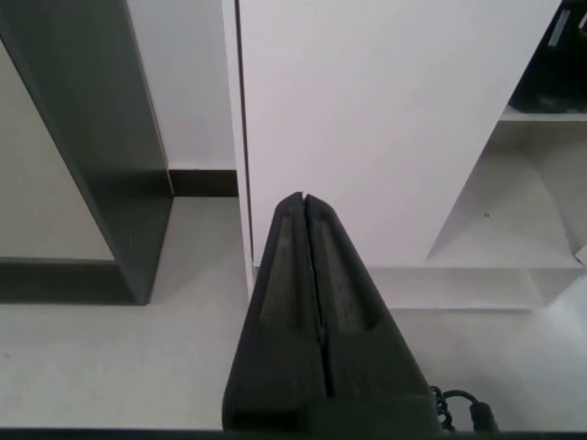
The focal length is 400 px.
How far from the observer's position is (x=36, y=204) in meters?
0.385

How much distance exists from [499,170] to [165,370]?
518mm

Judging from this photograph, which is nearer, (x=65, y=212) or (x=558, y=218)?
(x=65, y=212)

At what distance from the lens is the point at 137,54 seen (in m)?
0.499

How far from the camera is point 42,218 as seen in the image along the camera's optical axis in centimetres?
39.9

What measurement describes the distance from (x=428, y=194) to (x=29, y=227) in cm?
41.5

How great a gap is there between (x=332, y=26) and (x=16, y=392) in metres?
0.548

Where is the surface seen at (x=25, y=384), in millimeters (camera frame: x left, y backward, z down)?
(342, -478, 209)

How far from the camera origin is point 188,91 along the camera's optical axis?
0.551m

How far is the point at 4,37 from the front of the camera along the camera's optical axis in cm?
26.2

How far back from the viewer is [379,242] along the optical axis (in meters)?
0.448

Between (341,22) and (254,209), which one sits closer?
(341,22)

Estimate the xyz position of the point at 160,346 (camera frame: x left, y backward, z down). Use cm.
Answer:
(17.9, -52.0, 17.0)

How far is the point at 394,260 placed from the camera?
476 millimetres

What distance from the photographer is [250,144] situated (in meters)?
0.340

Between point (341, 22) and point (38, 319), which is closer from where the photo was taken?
point (341, 22)

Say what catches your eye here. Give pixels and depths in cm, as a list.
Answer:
- floor (64, 355): 50.3 cm

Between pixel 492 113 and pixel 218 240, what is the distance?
435 millimetres
